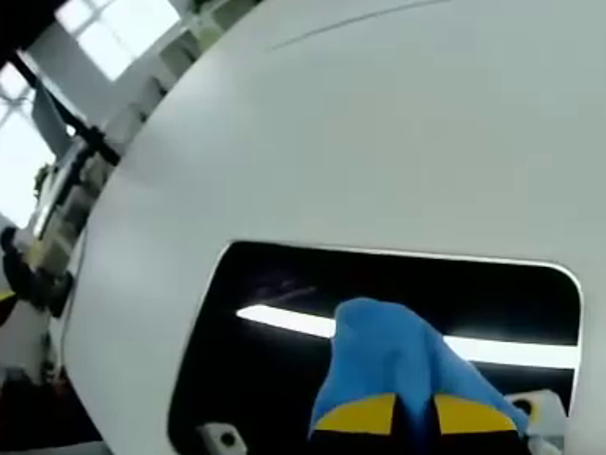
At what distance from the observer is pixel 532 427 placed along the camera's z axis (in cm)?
8.4

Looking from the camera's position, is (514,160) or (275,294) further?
(275,294)

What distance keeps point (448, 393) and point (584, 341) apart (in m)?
0.066

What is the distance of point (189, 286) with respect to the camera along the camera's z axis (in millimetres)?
267

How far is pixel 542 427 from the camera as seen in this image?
8.2cm

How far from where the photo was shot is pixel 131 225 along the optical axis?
439 millimetres

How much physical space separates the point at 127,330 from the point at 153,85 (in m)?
5.274

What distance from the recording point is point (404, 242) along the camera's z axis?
17.1 centimetres

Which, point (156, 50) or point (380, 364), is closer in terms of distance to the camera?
point (380, 364)

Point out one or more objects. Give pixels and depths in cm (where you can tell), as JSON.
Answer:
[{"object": "cleaning cloth", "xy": [386, 369], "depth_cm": 11.2}, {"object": "white tabletop", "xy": [539, 101], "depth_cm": 16.7}, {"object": "mirror", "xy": [396, 297]}]

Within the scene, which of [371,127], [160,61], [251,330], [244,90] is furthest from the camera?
[160,61]

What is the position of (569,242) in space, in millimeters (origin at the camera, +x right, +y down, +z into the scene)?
(121, 5, 117)

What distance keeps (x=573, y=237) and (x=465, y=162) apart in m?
0.079

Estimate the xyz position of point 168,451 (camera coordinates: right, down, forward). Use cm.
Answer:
(-11.5, 15.8, 19.4)

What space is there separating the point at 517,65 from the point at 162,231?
1.244ft

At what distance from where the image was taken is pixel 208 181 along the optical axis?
346 millimetres

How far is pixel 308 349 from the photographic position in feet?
0.546

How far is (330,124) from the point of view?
27.1 cm
